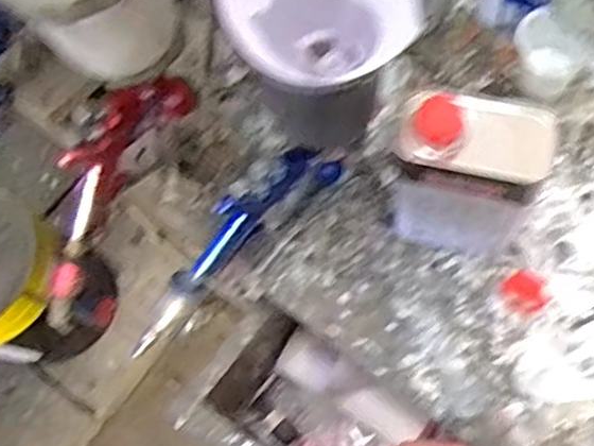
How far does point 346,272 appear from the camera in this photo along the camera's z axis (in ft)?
2.087

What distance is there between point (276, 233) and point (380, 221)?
10.3 cm

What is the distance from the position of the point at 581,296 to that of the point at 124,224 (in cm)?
104.8

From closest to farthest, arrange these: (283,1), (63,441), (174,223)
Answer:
(283,1)
(174,223)
(63,441)

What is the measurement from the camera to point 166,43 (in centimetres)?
51.7

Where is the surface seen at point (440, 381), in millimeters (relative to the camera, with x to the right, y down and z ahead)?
(129, 141, 585)

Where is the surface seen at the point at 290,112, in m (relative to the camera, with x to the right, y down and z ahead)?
(-0.004, -0.081, 0.484)

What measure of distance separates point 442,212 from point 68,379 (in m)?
1.113

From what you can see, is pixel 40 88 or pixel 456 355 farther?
pixel 40 88

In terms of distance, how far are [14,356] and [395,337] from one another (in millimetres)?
1046

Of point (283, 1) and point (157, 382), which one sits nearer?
point (283, 1)

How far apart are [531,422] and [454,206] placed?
0.204m

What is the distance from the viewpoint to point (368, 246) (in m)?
0.636

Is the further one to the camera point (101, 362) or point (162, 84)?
point (101, 362)

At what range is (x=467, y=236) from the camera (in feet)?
2.006

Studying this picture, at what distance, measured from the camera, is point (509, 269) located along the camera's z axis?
0.601 m

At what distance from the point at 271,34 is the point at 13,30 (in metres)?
0.303

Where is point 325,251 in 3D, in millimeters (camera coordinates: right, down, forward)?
(29, 27, 642)

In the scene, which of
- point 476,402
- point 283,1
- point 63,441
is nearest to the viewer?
point 283,1

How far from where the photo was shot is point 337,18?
483 mm

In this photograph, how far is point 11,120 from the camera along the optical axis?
27.68 inches

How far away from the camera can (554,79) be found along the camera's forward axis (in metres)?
0.629

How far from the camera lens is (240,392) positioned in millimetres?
801
